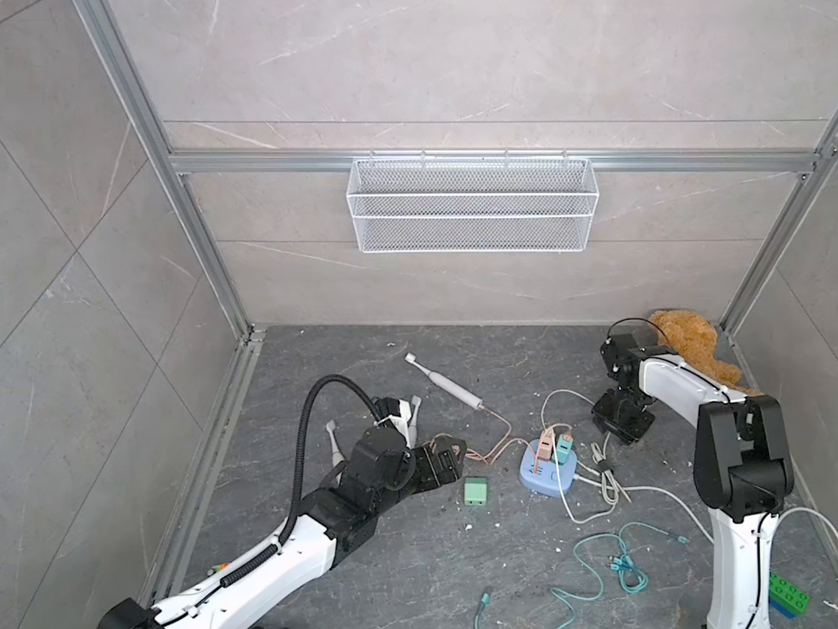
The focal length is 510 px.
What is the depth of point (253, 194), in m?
1.007
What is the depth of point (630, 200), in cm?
102.0
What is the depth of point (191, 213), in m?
0.996
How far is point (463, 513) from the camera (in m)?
0.936
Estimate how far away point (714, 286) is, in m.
1.192
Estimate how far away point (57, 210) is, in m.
0.700
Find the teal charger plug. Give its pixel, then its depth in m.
(565, 443), 0.936 m
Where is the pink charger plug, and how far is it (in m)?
(545, 444), 0.936 m
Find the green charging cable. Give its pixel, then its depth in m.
(660, 529), 0.913 m
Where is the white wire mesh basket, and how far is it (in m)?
(503, 212), 0.900 m
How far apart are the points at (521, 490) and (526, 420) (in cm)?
16.2
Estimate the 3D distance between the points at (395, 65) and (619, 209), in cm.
50.1
